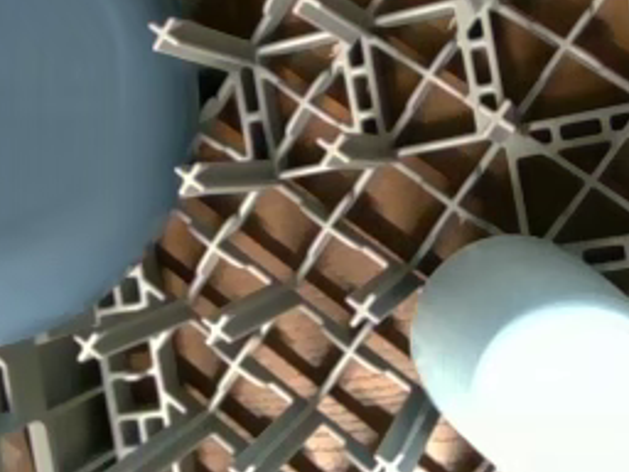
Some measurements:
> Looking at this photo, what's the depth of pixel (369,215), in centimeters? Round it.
I'd say 35 cm.
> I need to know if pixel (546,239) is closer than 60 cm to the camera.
Yes.
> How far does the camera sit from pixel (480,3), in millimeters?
Maybe 310 mm.
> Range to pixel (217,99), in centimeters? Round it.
35 cm or so.
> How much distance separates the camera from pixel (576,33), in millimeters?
308 mm from the camera.
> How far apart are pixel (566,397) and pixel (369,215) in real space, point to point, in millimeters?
Somewhere around 153 mm.
